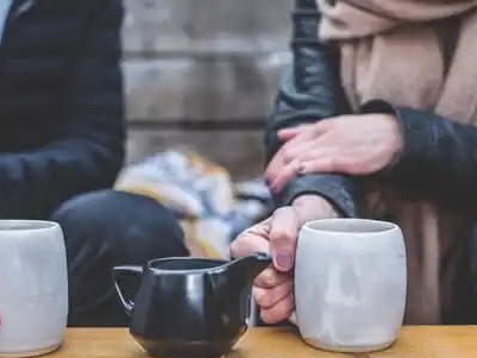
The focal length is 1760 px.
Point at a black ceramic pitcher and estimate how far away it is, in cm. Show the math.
Location: (189, 305)
Opposite edges: (131, 316), (268, 265)
Apparent size = sqrt((268 - 131)^2 + (316 - 265)^2) = 146 px
Real size ≈ 12.4 cm
Depth = focal length * real size / apparent size = 1760 * 12.4 / 146 = 149.5 cm
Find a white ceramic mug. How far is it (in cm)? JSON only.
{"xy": [7, 284], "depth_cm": 151.0}
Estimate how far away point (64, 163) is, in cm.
206.0
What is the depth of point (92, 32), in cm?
214.1
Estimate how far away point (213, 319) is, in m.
1.496
